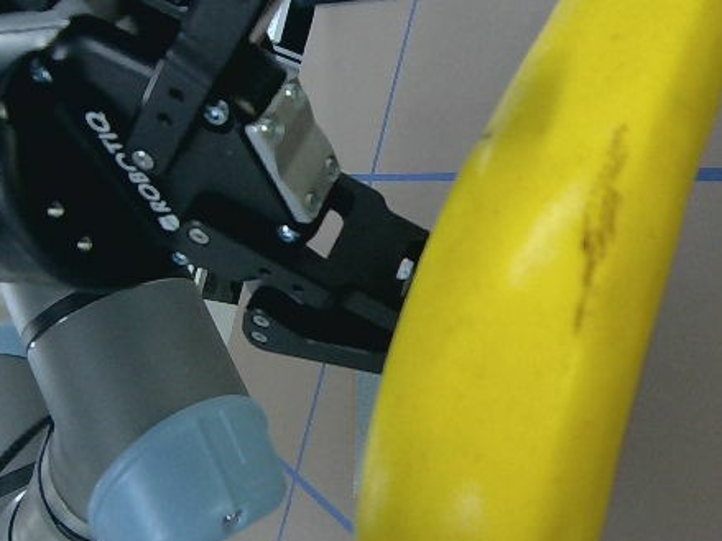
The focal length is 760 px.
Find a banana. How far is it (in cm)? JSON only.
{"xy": [530, 316], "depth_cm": 12.1}
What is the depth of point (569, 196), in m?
0.126
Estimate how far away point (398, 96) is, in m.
1.007
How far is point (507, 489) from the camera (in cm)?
11.7
